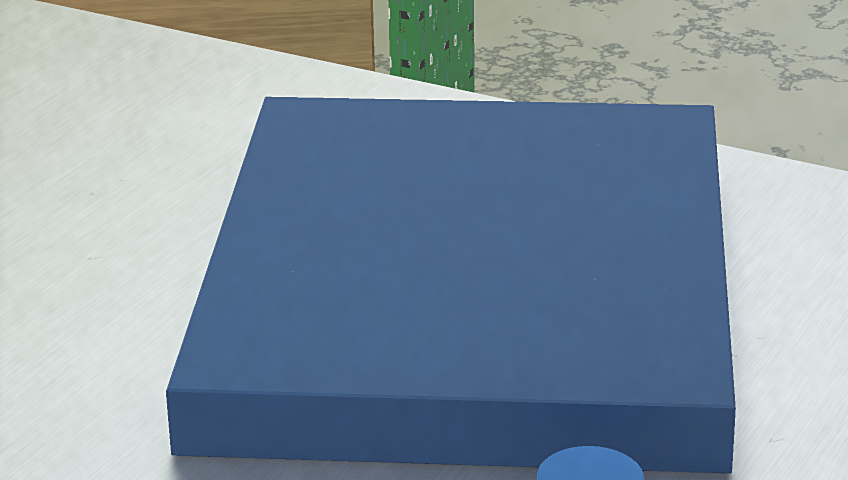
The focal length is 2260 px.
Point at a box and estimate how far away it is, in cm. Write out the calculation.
Position in the image: (465, 288)
Edges: (206, 272), (726, 289)
Span in the image = sqrt((726 - 206)**2 + (289 - 272)**2) = 520 px
True span ~ 20.0 cm
Depth = focal length * true span / span in the image = 2260 * 20.0 / 520 = 86.9 cm
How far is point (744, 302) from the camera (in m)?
0.906
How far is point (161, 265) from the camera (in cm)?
94.0
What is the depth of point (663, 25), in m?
3.276
